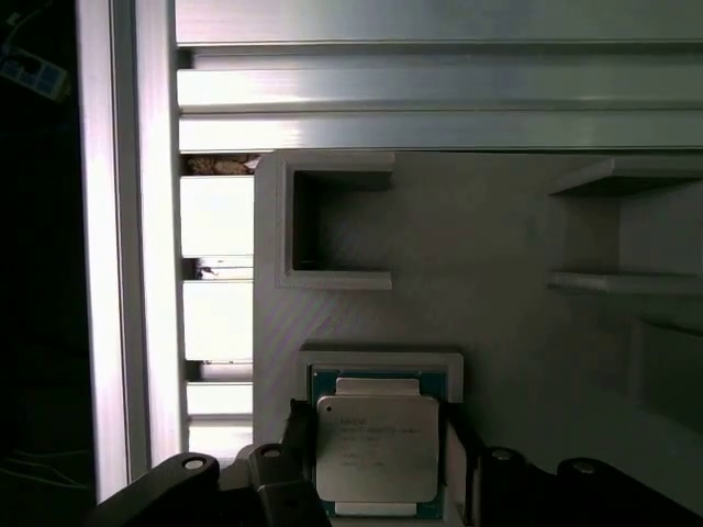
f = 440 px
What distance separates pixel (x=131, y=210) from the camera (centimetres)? 16.8 cm
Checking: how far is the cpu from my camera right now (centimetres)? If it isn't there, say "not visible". 14.9 cm
